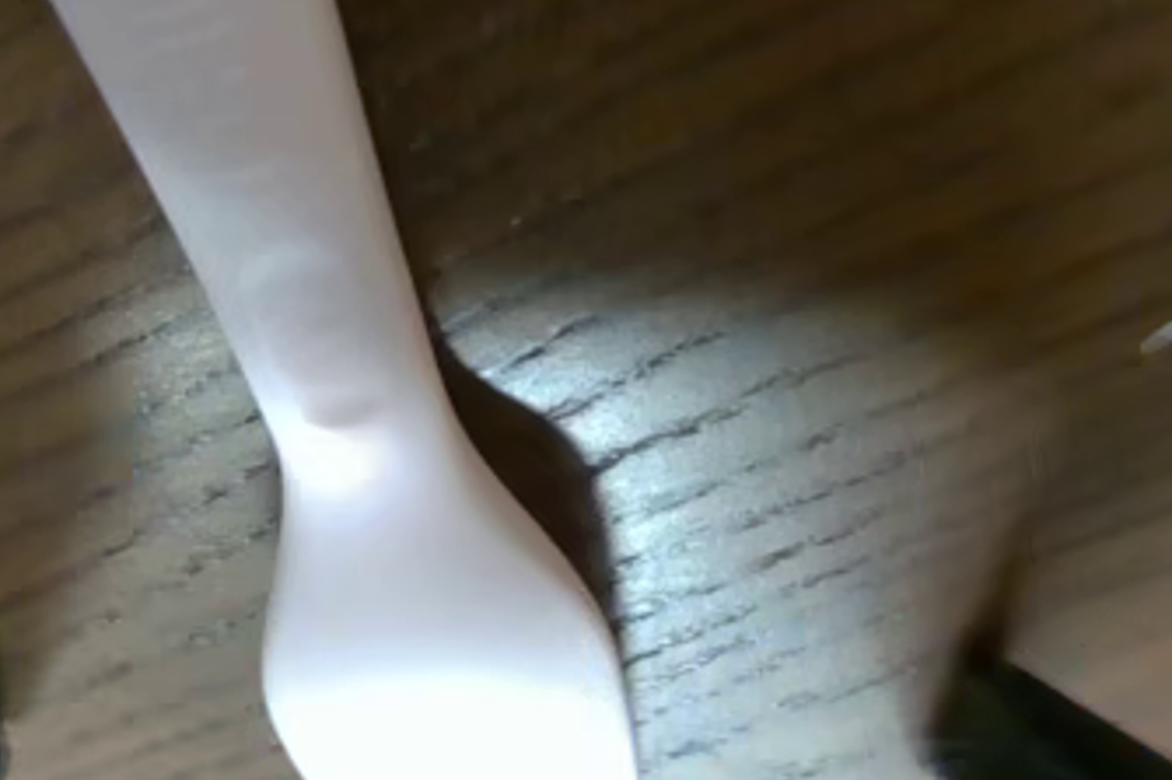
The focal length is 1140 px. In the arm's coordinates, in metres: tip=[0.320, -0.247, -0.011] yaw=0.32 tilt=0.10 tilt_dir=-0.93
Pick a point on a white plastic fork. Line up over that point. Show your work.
White plastic fork: pixel (449, 711)
Where the gripper would land: (456, 737)
Error right in the picture ≈ -0.001 m
Error up in the picture ≈ 0.010 m
Picture right, in the arm's axes = (cos(yaw), sin(yaw)) = (cos(0.32), sin(0.32)) = (0.949, 0.315)
Picture up, in the arm's axes = (-sin(yaw), cos(yaw)) = (-0.315, 0.949)
Move = error right × picture right + error up × picture up = -0.001 × (0.949, 0.315) + 0.010 × (-0.315, 0.949) = (-0.004, 0.009) m
New position = tip + move = (0.320, -0.247) + (-0.004, 0.009) = (0.316, -0.238) m
Length of the move = √((-0.004)² + 0.009²) = 0.010 m
Lined up already (within 0.02 m)? 0.010 < 0.02, so yes
